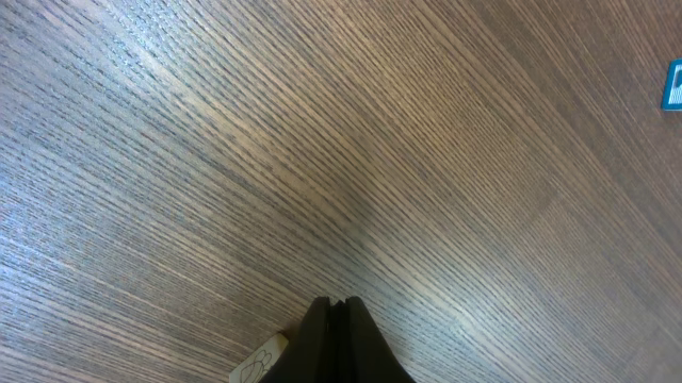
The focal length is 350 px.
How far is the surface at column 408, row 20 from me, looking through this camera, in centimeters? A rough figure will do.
The camera is 15 cm from the surface at column 408, row 20.
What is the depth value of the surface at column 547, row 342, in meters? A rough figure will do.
It's about 0.22 m away.
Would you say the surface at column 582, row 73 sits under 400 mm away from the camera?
Yep
